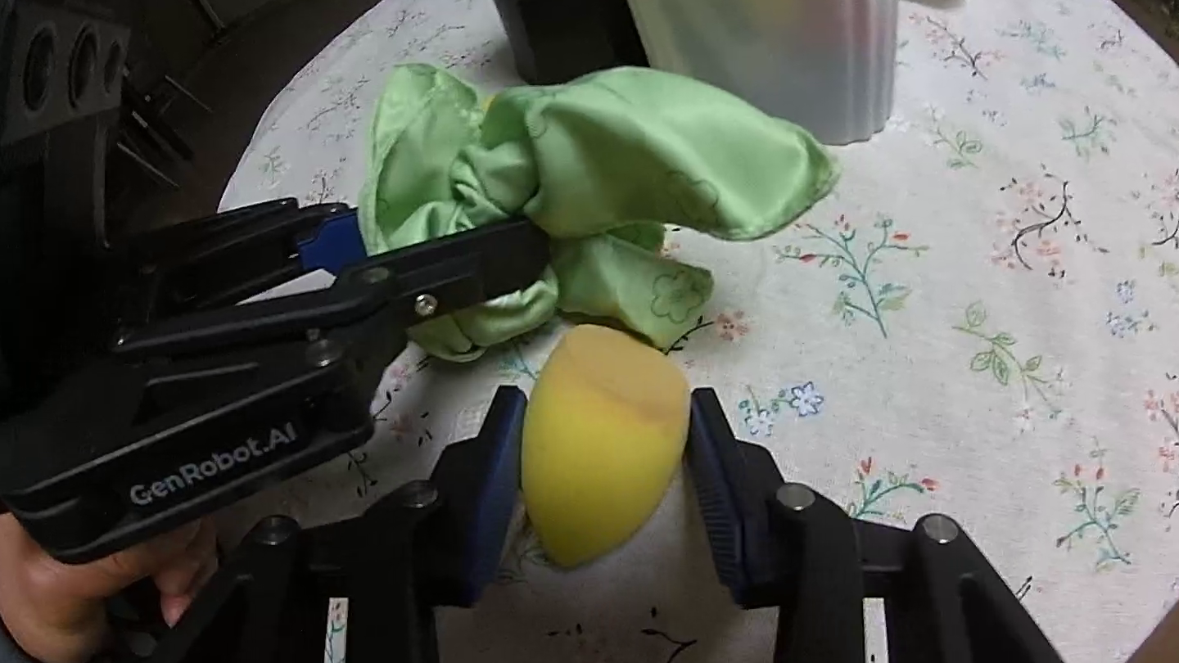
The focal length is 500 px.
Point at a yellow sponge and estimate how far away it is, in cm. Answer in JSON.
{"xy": [609, 403], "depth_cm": 10.2}
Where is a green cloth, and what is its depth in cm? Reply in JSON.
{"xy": [609, 155], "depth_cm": 10.5}
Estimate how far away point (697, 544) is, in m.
0.111
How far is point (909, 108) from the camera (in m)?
0.170
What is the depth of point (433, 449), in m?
0.145
